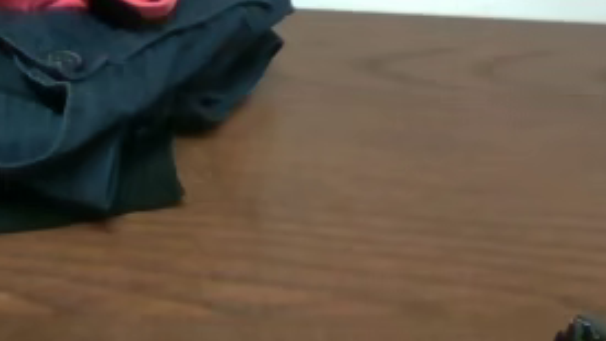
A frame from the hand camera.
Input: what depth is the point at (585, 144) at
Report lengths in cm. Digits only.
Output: 49.9
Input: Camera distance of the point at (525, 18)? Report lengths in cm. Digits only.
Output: 66.7
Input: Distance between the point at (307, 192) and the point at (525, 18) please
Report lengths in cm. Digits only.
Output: 35.8
